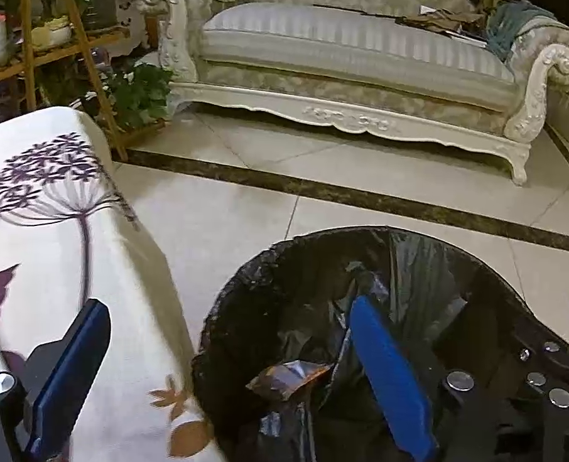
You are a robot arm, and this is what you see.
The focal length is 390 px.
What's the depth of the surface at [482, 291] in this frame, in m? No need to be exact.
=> About 0.31 m
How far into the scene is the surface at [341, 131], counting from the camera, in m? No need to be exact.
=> About 1.60 m
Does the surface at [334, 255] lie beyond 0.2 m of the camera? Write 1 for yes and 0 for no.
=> 1
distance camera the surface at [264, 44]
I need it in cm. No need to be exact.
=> About 129 cm
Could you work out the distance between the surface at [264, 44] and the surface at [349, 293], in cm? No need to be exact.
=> About 120 cm
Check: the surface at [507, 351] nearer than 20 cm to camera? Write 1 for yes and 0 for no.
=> 0
